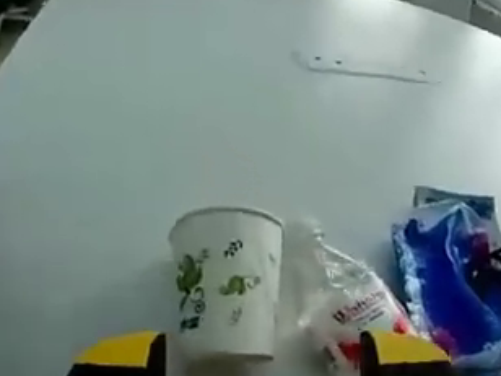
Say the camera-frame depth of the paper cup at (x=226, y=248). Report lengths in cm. about 17.8 cm
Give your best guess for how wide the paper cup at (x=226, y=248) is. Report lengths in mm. about 56 mm
